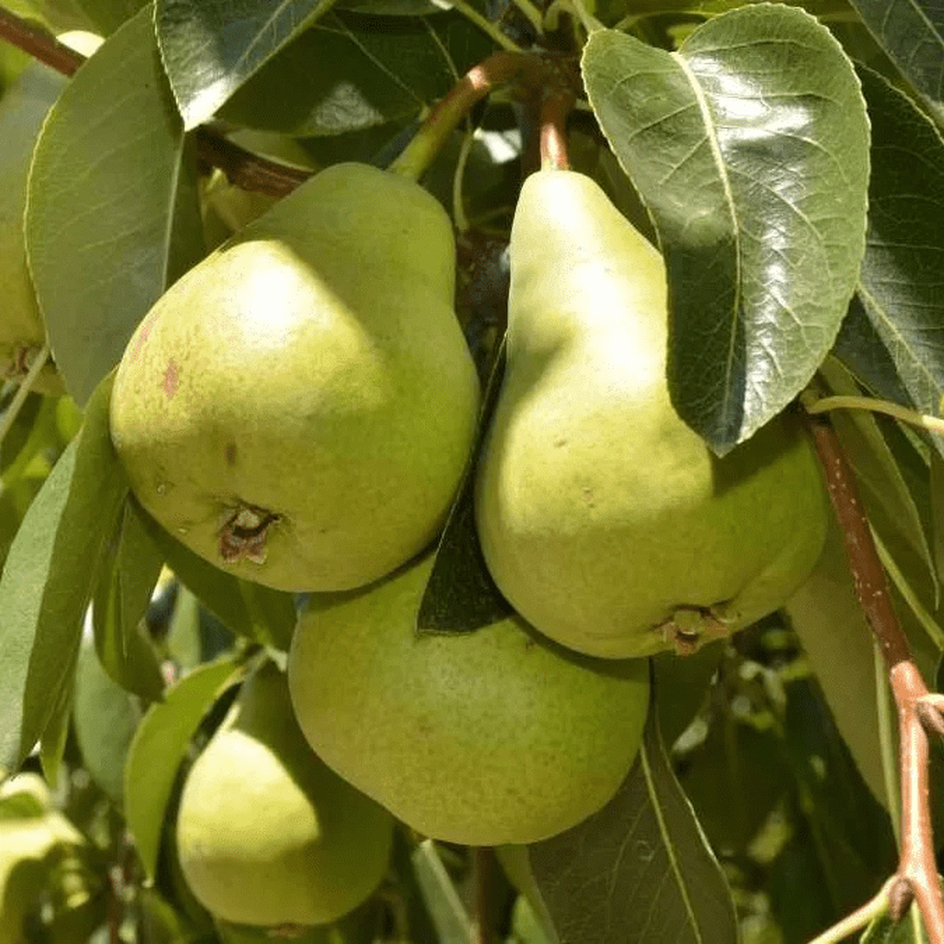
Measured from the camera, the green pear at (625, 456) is 43.8 centimeters away.
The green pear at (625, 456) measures 5.5 centimeters across.
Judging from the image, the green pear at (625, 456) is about 8.4 centimeters long.
